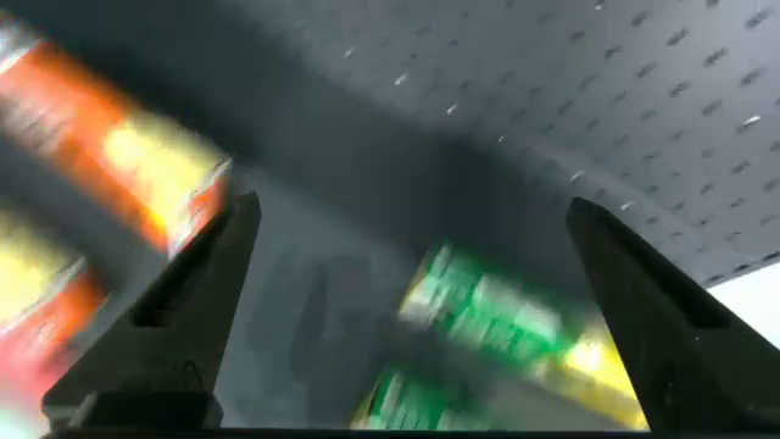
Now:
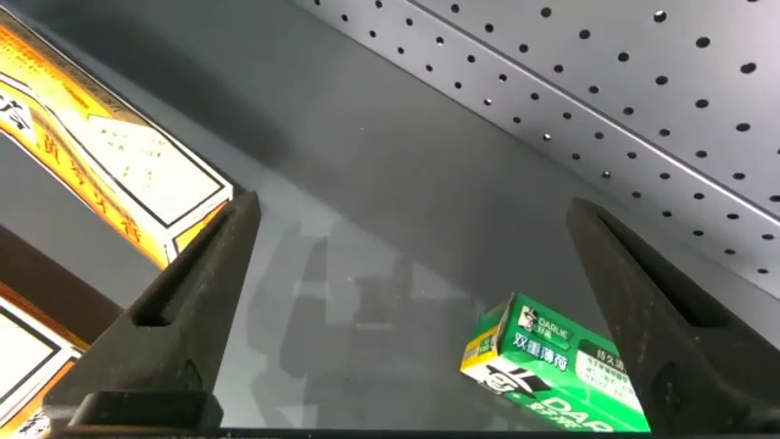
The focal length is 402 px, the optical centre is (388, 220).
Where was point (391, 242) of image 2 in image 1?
[344, 221]
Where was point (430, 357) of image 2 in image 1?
[377, 306]
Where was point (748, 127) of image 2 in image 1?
[598, 122]
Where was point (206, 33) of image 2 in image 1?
[184, 61]
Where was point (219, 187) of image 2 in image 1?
[209, 175]
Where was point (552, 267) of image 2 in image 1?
[473, 237]
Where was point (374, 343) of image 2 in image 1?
[332, 296]
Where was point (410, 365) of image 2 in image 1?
[361, 311]
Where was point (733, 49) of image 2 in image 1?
[576, 67]
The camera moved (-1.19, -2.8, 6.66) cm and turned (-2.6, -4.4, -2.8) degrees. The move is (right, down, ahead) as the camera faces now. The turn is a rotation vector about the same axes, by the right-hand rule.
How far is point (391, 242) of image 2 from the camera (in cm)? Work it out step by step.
Same point in image 1: (344, 221)
Lens distortion: small
With the camera's turn undone = (344, 221) rotated by (2.6, 4.4, 2.8) degrees = (375, 201)
Disparity in y = 201 - 242 = -41 px
Pixels from centre = 201 - 220 = -19 px
Depth = (focal length * move down - pixels from centre * move ahead) / disparity = (402 * (-2.8) - (-19) * 6.66) / (-41) = (-1125.6 - (-126.54)) / (-41) = -999.06 / (-41) = 24.4 cm
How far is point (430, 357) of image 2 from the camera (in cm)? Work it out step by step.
Same point in image 1: (377, 306)
Lens distortion: small
With the camera's turn undone = (377, 306) rotated by (2.6, 4.4, 2.8) degrees = (404, 287)
Disparity in y = 287 - 357 = -70 px
Pixels from centre = 287 - 220 = 67 px
Depth = (focal length * move down - pixels from centre * move ahead) / disparity = (402 * (-2.8) - 67 * 6.66) / (-70) = (-1125.6 - 446.22) / (-70) = -1571.82 / (-70) = 22.5 cm
